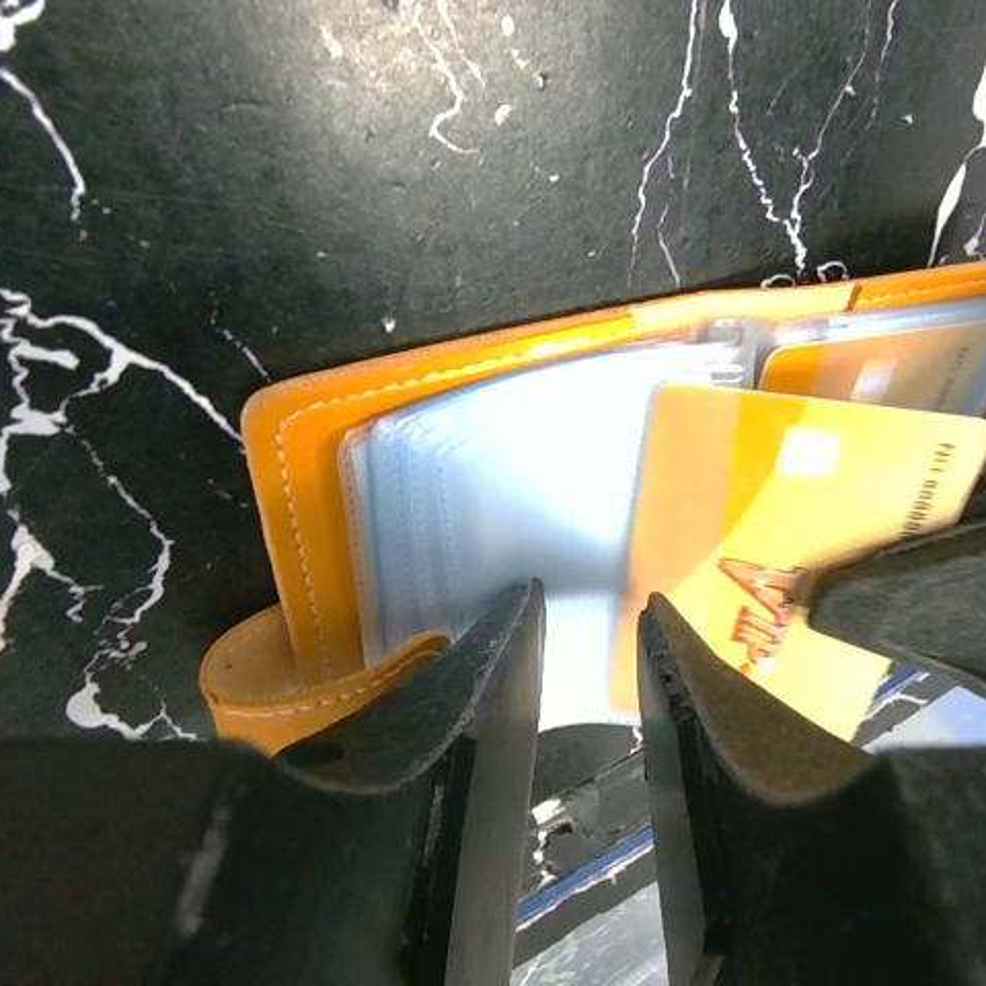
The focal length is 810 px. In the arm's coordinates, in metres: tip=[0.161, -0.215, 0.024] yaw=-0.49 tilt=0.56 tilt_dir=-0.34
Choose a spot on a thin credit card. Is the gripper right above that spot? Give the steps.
Thin credit card: pixel (763, 487)
Going straight down, the gripper lands at: (582, 596)
Offset right in the image ≈ 0.031 m
Offset up in the image ≈ 0.021 m
Image right, in the arm's axes = (cos(yaw), sin(yaw)) = (cos(-0.49), sin(-0.49)) = (0.882, -0.471)
Image up, in the arm's axes = (-sin(yaw), cos(yaw)) = (0.471, 0.882)
Move = offset right · image right + offset up · image up = 0.031 · (0.882, -0.471) + 0.021 · (0.471, 0.882) = (0.037, 0.004) m
Goal = tip + move = (0.161, -0.215) + (0.037, 0.004) = (0.198, -0.211) m
Length of the move = √(0.037² + 0.004²) = 0.037 m
Lined up (within 0.02 m)? 0.037 ≥ 0.02, so no
